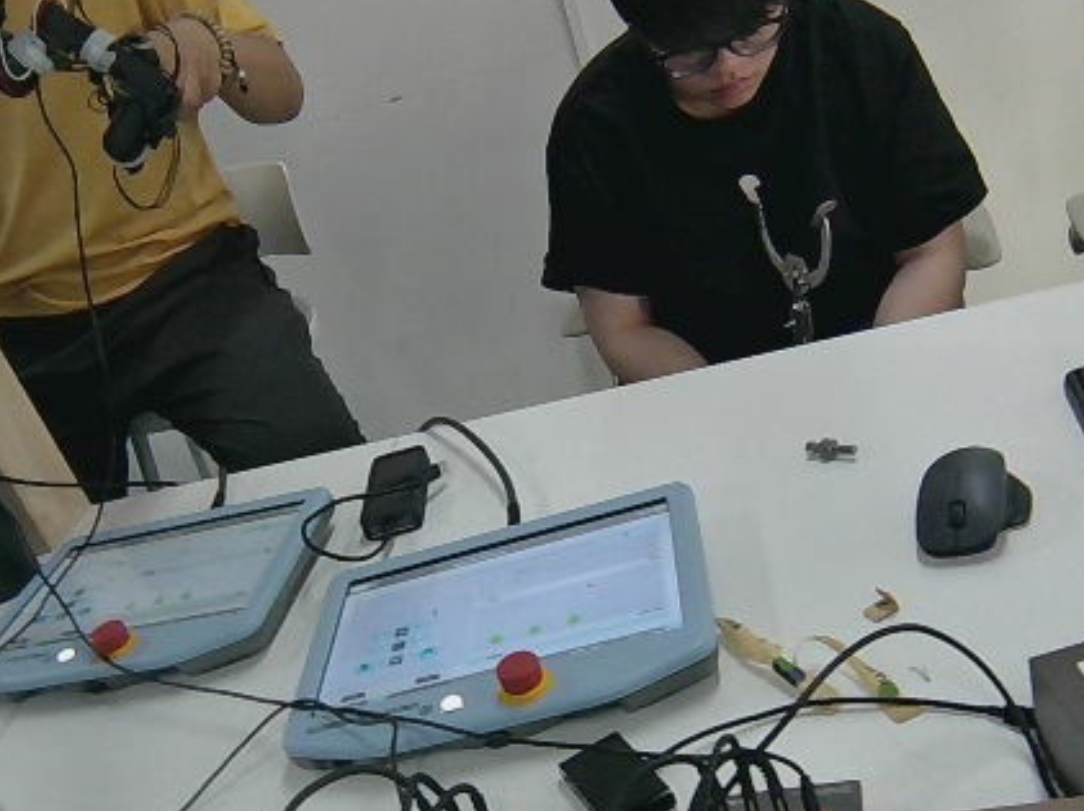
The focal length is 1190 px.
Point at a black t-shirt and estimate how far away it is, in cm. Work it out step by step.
Position in the image: (850, 127)
Opposite edges: (549, 238), (950, 121)
Span in pixels = √((950 - 549)² + (238 - 121)²) = 418 px
Real span ≈ 50.0 cm
Distance = focal length · real span / span in pixels = 1190 · 50.0 / 418 = 142.3 cm
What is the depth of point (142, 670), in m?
0.930
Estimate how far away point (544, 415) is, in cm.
115.0
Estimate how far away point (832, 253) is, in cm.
143.8
